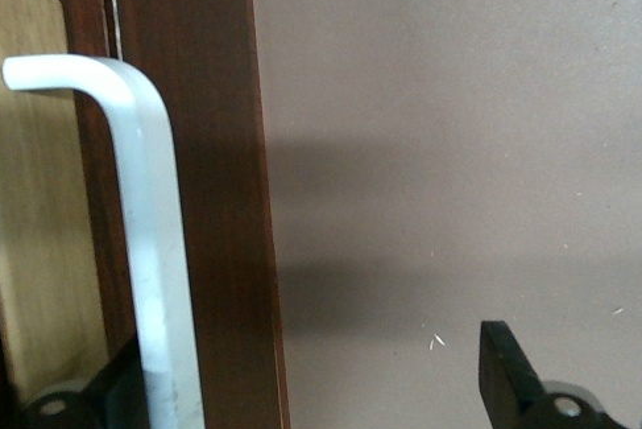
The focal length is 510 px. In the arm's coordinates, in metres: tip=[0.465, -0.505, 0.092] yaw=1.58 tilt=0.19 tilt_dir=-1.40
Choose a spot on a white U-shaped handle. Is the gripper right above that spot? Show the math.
White U-shaped handle: at (129, 102)
Going straight down, the gripper lands at: (380, 251)
Error right in the picture ≈ -0.026 m
Error up in the picture ≈ 0.080 m
Picture right, in the arm's axes = (cos(yaw), sin(yaw)) = (cos(1.58), sin(1.58)) = (-0.009, 1.000)
Picture up, in the arm's axes = (-sin(yaw), cos(yaw)) = (-1.000, -0.009)
Move = error right × picture right + error up × picture up = -0.026 × (-0.009, 1.000) + 0.080 × (-1.000, -0.009) = (-0.080, -0.027) m
New position = tip + move = (0.465, -0.505) + (-0.080, -0.027) = (0.385, -0.532) m
Length of the move = √((-0.080)² + (-0.027)²) = 0.084 m
Lined up (within 0.02 m)? 0.084 ≥ 0.02, so no
